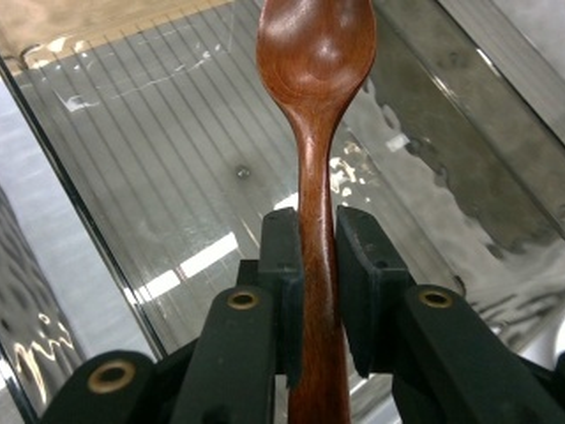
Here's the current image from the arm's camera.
**Taking 12 centimeters as the threshold, is the point at (297, 267) beyond it from the camera? Write 1 for yes and 0 for no.**
0

**If I drew a straight line from the point at (341, 57) to the point at (297, 267), how long would it be? Measure in cm. Reply in plain English.**
Approximately 5.7 centimeters.

**Depth of the point at (523, 189) from the viewer? Measure in cm. Reply in plain English.**
Its depth is about 15.7 centimeters.

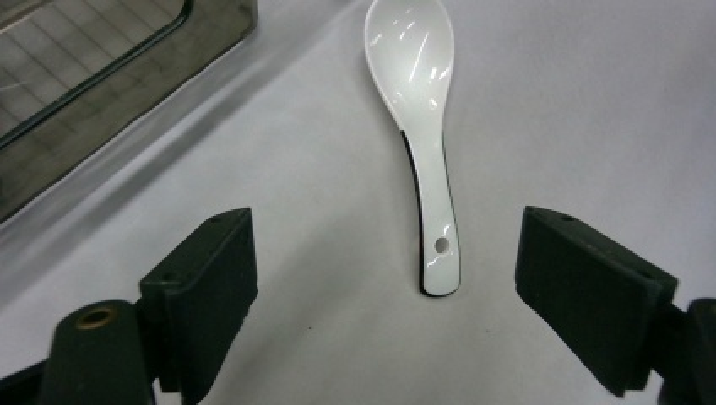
**Taking 10 centimeters as the threshold, is the point at (377, 100) beyond it from the camera? Write 1 for yes and 0 for no.**
1

**If I drew a straight line from the point at (347, 184) to the point at (157, 238), how long would it be? Measure in cm. Reply in plain English.**
Approximately 7.5 centimeters.

**Depth of the point at (301, 237) from the viewer? Measure in cm. Reply in plain English.**
Its depth is about 14.5 centimeters.

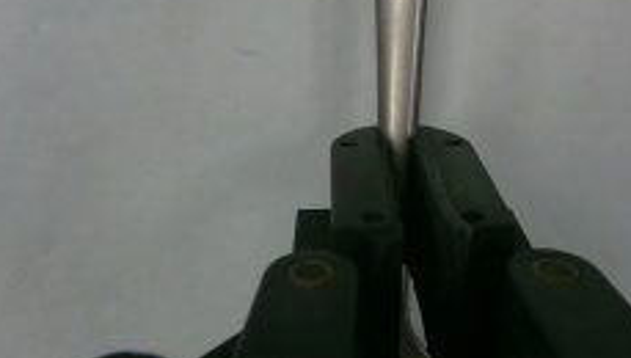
**Taking 20 centimeters as the threshold, is the point at (436, 70) beyond it from the camera? Write 1 for yes and 0 for no.**
0

**If I drew a straight line from the point at (425, 194) to the point at (326, 103), how long would it be? Measure in cm. Reply in plain English.**
Approximately 3.7 centimeters.

**Depth of the point at (268, 166) from the viewer? Measure in cm. Reply in plain English.**
Its depth is about 11.7 centimeters.

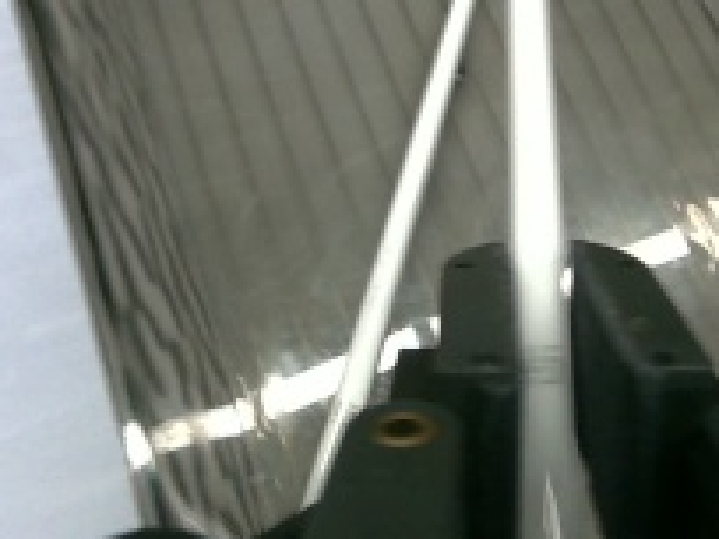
**Taking 5 centimeters as the threshold, is the point at (615, 449) beyond it from the camera? Write 1 for yes and 0 for no.**
1

**If I drew a straight line from the point at (192, 227) to the point at (653, 61), how long would it be? Measure in cm. Reply in plain English.**
Approximately 12.5 centimeters.

**Depth of the point at (192, 227) from the viewer? Measure in cm. Reply in plain English.**
Its depth is about 18.6 centimeters.

